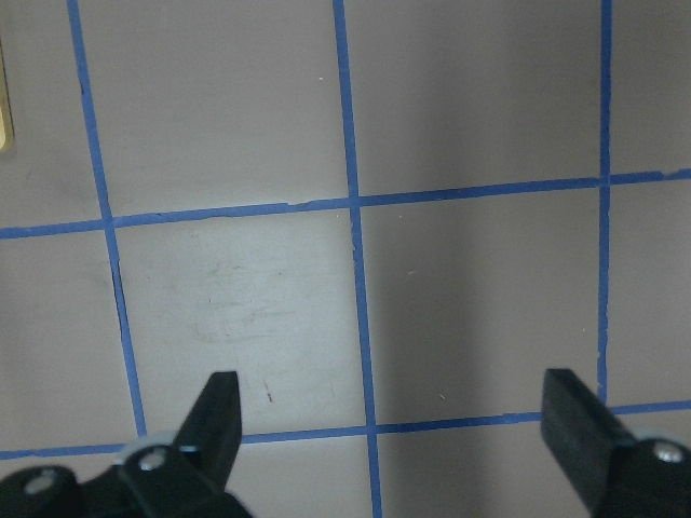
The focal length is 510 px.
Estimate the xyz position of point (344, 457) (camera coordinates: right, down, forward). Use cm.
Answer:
(-1.0, 21.0, 53.0)

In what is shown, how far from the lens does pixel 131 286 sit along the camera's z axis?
49.8 centimetres

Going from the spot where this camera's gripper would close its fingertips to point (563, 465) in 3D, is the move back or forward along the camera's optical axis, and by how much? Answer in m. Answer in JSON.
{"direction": "back", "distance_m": 0.029}

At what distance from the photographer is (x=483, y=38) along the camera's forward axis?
457mm

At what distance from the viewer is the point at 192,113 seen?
468mm

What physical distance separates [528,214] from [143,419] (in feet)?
1.446

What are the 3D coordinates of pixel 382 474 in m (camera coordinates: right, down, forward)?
(0.030, 0.230, 0.534)

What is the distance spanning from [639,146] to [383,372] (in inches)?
12.92

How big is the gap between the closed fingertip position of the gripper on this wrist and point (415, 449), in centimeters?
40.7

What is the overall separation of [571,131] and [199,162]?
35.0 centimetres

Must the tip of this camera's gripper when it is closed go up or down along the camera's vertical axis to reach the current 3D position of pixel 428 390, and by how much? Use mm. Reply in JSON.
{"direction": "down", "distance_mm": 97}

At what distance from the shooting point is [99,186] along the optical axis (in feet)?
1.574

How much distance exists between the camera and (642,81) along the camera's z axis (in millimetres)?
463

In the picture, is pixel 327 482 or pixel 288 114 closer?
pixel 288 114

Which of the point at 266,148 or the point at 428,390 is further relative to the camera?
the point at 428,390

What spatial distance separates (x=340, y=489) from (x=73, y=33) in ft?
1.693

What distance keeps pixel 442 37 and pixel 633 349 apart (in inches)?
14.14

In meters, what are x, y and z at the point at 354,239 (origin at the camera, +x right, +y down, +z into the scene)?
(0.000, -0.018, 0.489)

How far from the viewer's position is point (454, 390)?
517 mm

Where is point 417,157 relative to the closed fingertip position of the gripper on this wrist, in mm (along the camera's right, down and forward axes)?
(48, -133, 316)

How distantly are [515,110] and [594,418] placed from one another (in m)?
0.405

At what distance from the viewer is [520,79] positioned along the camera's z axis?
0.463m

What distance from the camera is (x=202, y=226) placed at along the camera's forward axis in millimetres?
487

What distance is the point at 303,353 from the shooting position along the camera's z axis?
51.0 centimetres

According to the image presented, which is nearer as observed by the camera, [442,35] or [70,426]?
[442,35]
